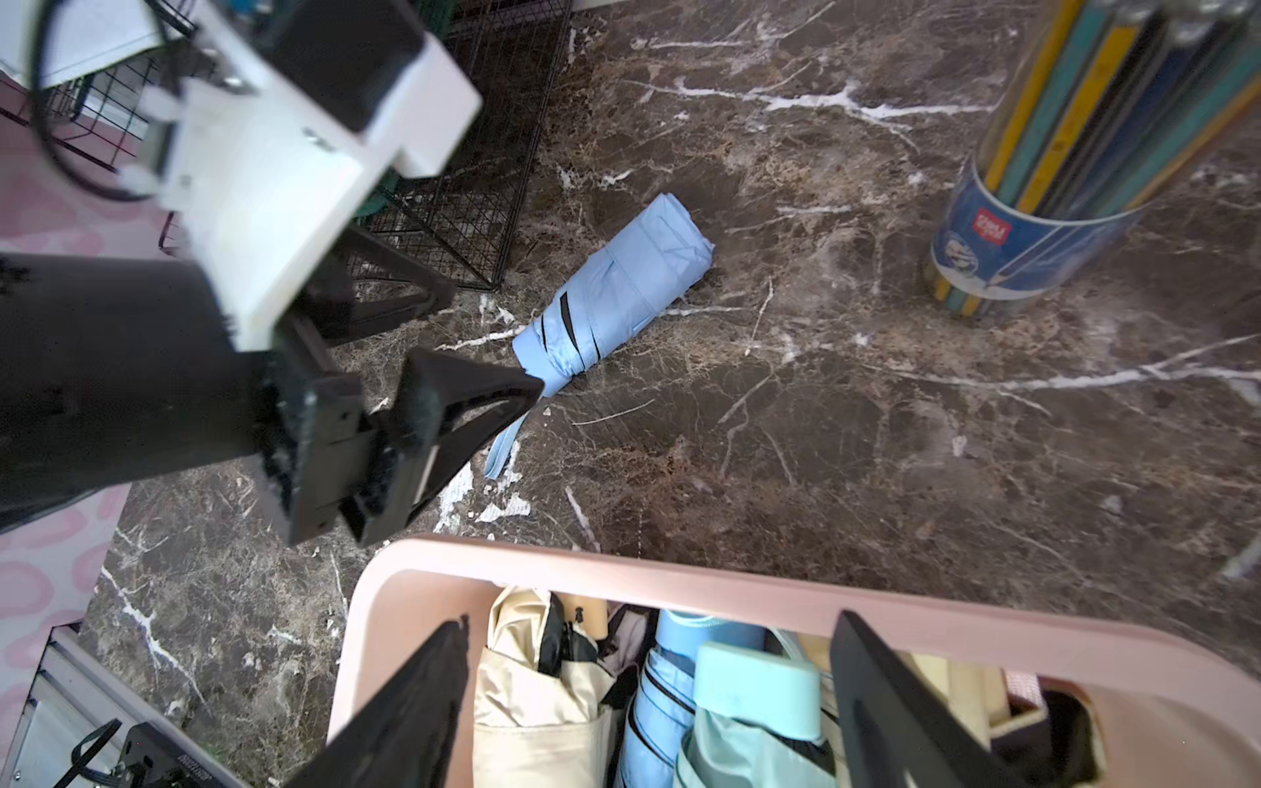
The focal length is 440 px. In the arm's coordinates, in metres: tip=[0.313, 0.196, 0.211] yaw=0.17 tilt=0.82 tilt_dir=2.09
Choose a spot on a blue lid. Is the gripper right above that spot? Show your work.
Blue lid: pixel (1022, 224)
Spot straight below the gripper: (700, 614)
Offset right in the picture ≈ 0.130 m
Offset up in the picture ≈ 0.138 m
Picture right, in the arm's axes = (cos(yaw), sin(yaw)) = (cos(0.17), sin(0.17)) = (0.986, 0.169)
Picture up, in the arm's axes = (-sin(yaw), cos(yaw)) = (-0.169, 0.986)
Move = offset right × picture right + offset up × picture up = 0.130 × (0.986, 0.169) + 0.138 × (-0.169, 0.986) = (0.105, 0.158) m
Target = tip + move = (0.313, 0.196) + (0.105, 0.158) = (0.418, 0.354) m
Distance to move = √(0.105² + 0.158²) = 0.190 m
Lined up (within 0.02 m)? 0.190 ≥ 0.02, so no
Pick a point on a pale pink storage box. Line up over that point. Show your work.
Pale pink storage box: pixel (682, 581)
Spot straight below the gripper: (700, 614)
Offset right in the picture ≈ -0.005 m
Offset up in the picture ≈ 0.009 m
Picture right, in the arm's axes = (cos(yaw), sin(yaw)) = (cos(0.17), sin(0.17)) = (0.986, 0.169)
Picture up, in the arm's axes = (-sin(yaw), cos(yaw)) = (-0.169, 0.986)
Move = offset right × picture right + offset up × picture up = -0.005 × (0.986, 0.169) + 0.009 × (-0.169, 0.986) = (-0.006, 0.008) m
Target = tip + move = (0.313, 0.196) + (-0.006, 0.008) = (0.307, 0.204) m
Distance to move = √((-0.006)² + 0.008²) = 0.010 m
Lined up before the move (within 0.02 m)? 0.010 < 0.02, so yes
